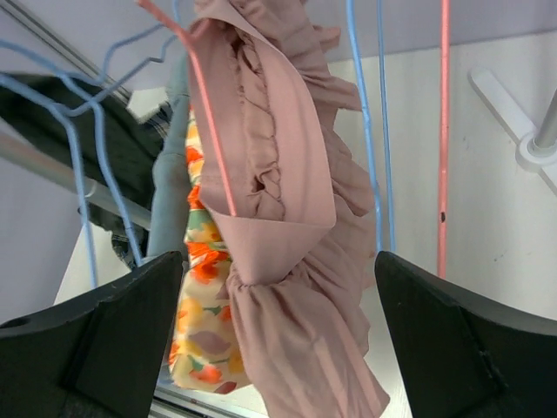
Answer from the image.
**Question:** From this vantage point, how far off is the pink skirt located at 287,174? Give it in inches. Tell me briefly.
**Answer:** The range from the camera to the pink skirt located at 287,174 is 10.5 in.

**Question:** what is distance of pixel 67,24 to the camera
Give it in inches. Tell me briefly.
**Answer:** The camera sees pixel 67,24 at a depth of 30.8 in.

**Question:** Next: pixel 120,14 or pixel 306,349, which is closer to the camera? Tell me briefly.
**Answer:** Measured from the camera, the closer of pixel 120,14 and pixel 306,349 is pixel 306,349.

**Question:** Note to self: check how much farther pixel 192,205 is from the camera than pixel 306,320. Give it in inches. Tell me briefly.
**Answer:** The distance from the camera to pixel 192,205 exceeds that to pixel 306,320 by 3.2 in.

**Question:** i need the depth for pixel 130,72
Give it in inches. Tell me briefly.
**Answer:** Seen from the camera, pixel 130,72 lies at a depth of 34.9 in.

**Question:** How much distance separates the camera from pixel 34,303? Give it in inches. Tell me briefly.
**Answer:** Seen from the camera, pixel 34,303 lies at a depth of 32.6 in.

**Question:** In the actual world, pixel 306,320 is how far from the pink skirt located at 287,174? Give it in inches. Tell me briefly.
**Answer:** From pixel 306,320 to the pink skirt located at 287,174 it is 4.3 in.

